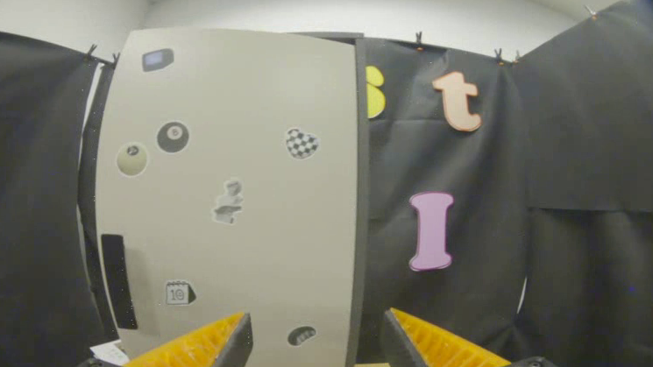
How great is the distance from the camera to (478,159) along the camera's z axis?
95.1cm

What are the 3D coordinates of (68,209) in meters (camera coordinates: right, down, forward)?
(-1.002, 0.088, 0.746)

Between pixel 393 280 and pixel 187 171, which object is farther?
pixel 393 280

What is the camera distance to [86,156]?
0.828 metres

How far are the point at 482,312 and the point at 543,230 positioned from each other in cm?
43.8

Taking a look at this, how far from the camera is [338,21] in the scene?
107.6cm

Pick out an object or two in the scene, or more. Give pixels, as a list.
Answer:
- dark vertical handle (118, 280)
- shoe cabinet (231, 228)

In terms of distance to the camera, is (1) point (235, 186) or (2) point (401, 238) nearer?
(1) point (235, 186)

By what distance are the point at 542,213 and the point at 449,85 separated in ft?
2.200

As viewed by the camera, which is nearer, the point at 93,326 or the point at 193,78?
the point at 193,78

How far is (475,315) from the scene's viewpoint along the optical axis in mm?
887

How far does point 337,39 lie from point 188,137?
0.329 m

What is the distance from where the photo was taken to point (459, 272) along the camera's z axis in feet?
3.022

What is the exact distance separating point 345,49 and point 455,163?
2.345 ft

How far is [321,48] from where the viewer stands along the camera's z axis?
0.417 meters

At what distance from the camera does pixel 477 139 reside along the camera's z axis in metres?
0.962

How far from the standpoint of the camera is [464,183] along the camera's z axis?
37.53 inches

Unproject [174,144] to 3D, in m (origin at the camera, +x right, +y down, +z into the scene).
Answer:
(-0.203, -0.064, 0.340)
